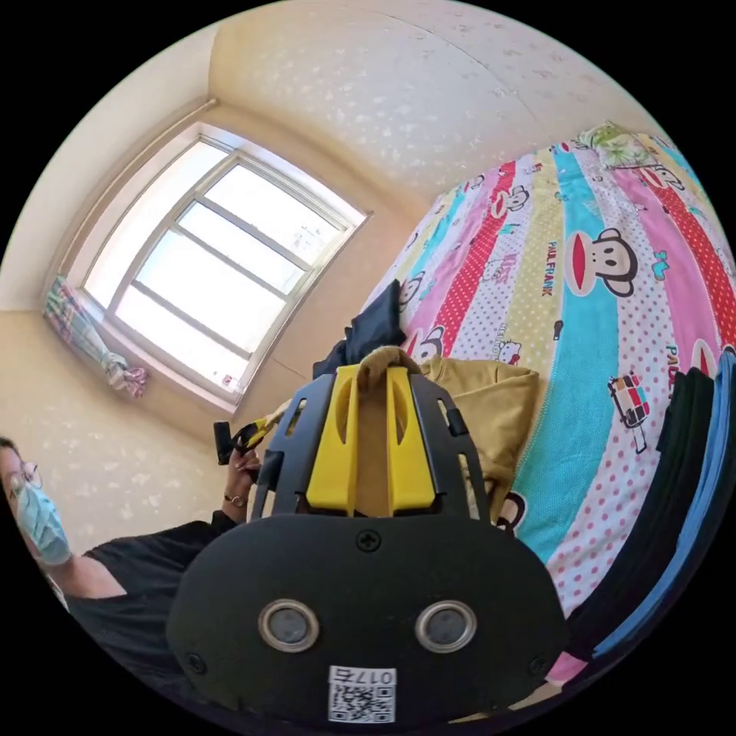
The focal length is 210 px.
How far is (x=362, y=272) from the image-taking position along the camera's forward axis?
5.315 ft

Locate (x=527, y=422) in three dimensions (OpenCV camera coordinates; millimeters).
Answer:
(255, 73, 278)

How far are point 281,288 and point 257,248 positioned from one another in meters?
0.412

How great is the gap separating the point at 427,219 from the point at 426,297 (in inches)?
35.92

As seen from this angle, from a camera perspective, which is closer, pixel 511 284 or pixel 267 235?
pixel 511 284

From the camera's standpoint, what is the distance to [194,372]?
1.322 m

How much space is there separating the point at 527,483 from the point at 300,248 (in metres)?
2.045

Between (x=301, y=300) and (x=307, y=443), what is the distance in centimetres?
160.0

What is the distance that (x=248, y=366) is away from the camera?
153.6 cm

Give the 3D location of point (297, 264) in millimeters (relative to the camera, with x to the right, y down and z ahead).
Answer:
(-576, -931, 1612)

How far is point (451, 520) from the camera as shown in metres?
0.047

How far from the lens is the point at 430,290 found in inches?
28.59

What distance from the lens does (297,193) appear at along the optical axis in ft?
4.863

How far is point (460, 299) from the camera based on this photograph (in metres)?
0.569

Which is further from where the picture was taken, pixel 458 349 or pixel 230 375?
pixel 230 375

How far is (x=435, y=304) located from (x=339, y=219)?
1645mm

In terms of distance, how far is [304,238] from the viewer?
1.625 meters

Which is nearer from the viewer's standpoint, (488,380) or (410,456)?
(410,456)

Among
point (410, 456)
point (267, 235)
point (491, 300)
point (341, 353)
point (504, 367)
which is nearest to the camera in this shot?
point (410, 456)

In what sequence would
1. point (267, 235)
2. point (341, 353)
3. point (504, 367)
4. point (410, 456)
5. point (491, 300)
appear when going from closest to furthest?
1. point (410, 456)
2. point (504, 367)
3. point (491, 300)
4. point (341, 353)
5. point (267, 235)

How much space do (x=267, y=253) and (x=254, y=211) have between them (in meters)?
0.447

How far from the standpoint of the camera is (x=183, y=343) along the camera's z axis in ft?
4.265

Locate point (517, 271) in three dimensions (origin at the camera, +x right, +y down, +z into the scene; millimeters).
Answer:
(388, -265, 428)
